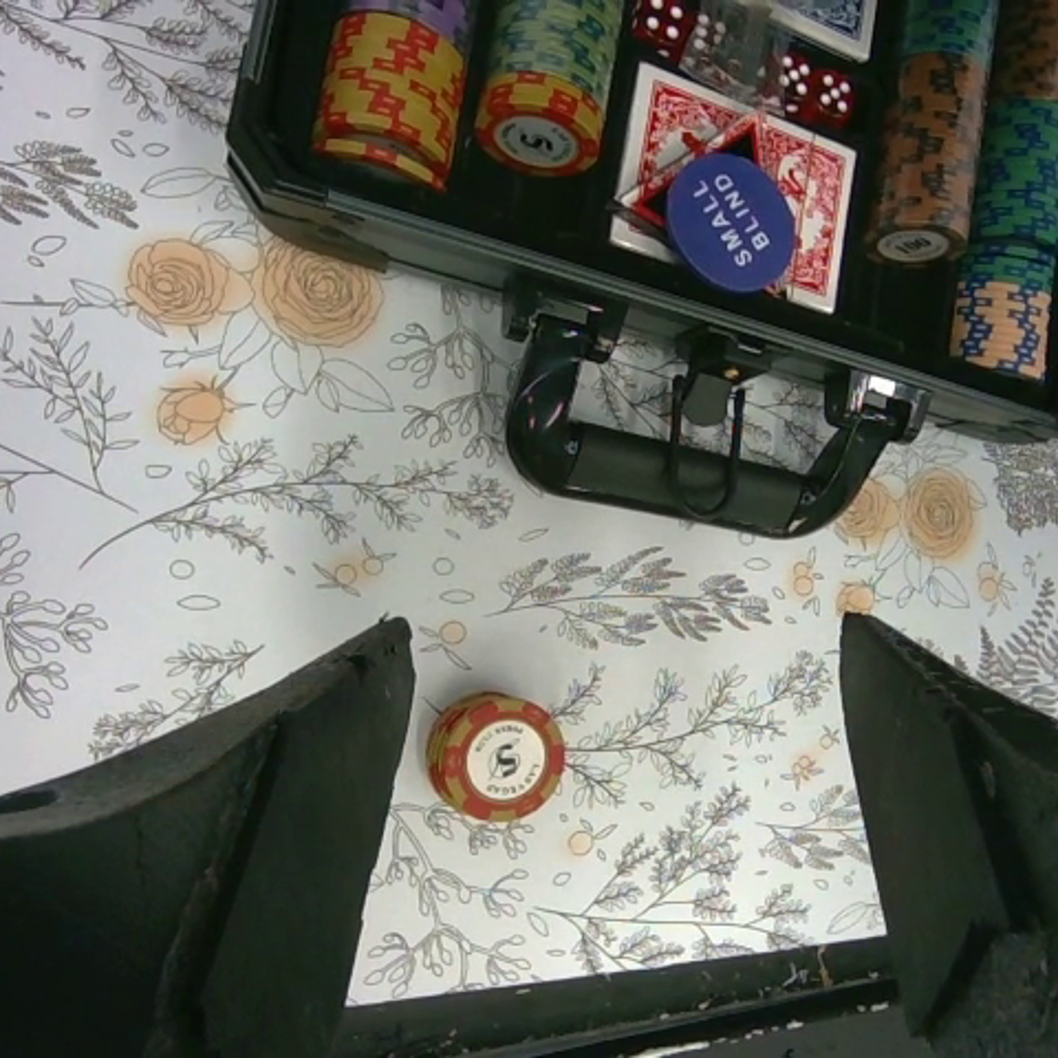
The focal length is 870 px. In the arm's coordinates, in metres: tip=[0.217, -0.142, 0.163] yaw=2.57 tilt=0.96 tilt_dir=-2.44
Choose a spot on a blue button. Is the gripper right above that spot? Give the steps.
Blue button: pixel (726, 214)
Where the gripper would land: (447, 606)
Error right in the picture ≈ 0.082 m
Error up in the picture ≈ 0.129 m
Picture right, in the arm's axes = (cos(yaw), sin(yaw)) = (cos(2.57), sin(2.57)) = (-0.841, 0.541)
Picture up, in the arm's axes = (-sin(yaw), cos(yaw)) = (-0.541, -0.841)
Move = error right * picture right + error up * picture up = 0.082 * (-0.841, 0.541) + 0.129 * (-0.541, -0.841) = (-0.139, -0.064) m
Goal = tip + move = (0.217, -0.142) + (-0.139, -0.064) = (0.078, -0.206) m
Length of the move = sqrt((-0.139)^2 + (-0.064)^2) = 0.153 m
Lined up (within 0.02 m)? 0.153 >= 0.02, so no
